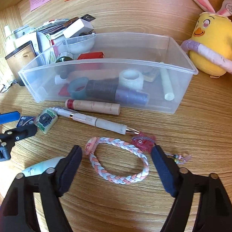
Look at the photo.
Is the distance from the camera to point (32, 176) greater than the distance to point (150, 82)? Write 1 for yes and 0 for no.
0
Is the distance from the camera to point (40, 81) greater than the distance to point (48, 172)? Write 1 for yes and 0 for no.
1
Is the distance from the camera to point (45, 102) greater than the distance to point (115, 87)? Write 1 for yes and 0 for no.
1
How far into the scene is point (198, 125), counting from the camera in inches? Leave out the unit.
5.3
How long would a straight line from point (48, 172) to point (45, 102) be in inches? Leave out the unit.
6.6
